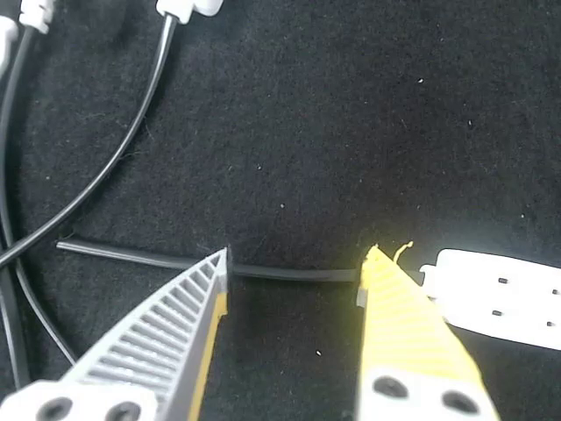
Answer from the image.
Operator: the point at (109, 201) or the point at (524, 36) nearer to camera
Robot: The point at (109, 201)
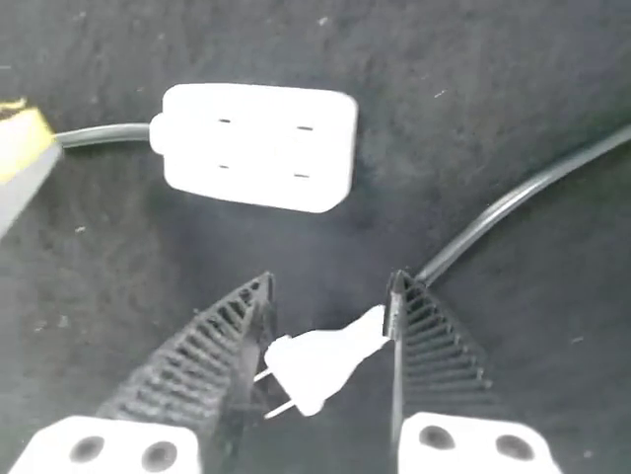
Operator: the outlet block near (257, 147) or the loose two-prong plug near (320, 368) nearer to camera
Robot: The outlet block
